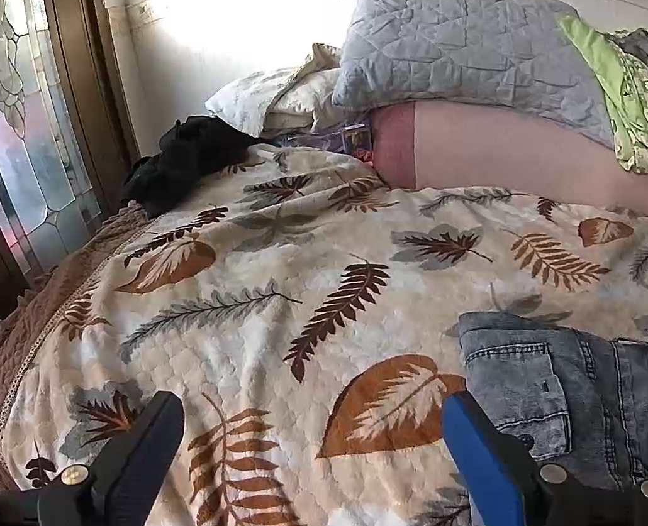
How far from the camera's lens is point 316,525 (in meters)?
0.24

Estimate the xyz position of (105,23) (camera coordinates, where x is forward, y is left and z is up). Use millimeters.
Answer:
(937, 699, 806)

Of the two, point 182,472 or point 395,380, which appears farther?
point 395,380

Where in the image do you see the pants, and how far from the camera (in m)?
(564, 396), 0.248 m

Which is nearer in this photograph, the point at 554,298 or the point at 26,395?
the point at 26,395

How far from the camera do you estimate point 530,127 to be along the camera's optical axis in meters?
0.67

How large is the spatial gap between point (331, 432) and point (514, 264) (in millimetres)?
362

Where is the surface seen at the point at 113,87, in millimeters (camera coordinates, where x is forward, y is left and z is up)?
(1047, 684, 596)

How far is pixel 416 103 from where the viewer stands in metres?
0.74

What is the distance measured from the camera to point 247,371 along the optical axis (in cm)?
37.0

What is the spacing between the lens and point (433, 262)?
0.53 m

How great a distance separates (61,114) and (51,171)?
0.18 meters

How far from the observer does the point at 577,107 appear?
0.59 metres

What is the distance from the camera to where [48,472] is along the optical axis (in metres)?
0.28

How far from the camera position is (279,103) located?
792mm

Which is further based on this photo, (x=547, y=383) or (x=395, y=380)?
(x=395, y=380)

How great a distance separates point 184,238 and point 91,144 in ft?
2.57

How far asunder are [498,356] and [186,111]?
1.21 metres
